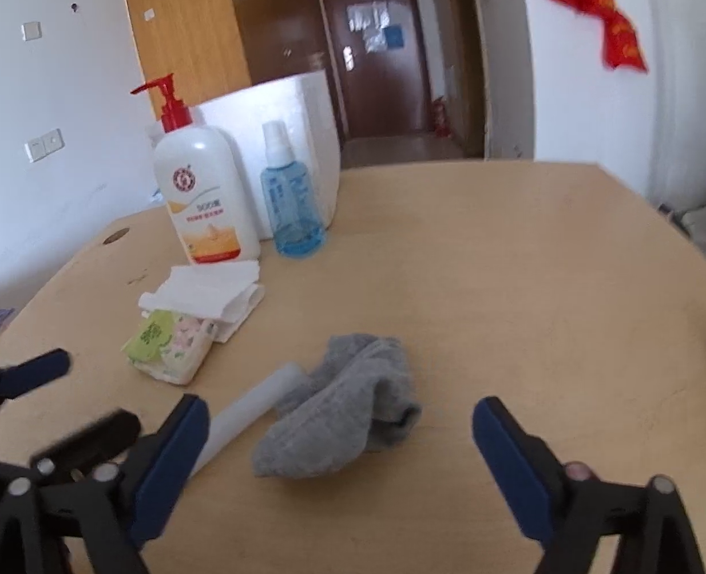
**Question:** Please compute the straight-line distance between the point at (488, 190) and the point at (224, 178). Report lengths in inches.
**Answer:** 11.9 inches.

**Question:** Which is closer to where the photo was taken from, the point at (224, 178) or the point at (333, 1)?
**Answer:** The point at (224, 178).

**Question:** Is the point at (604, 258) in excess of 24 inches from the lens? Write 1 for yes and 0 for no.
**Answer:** 0

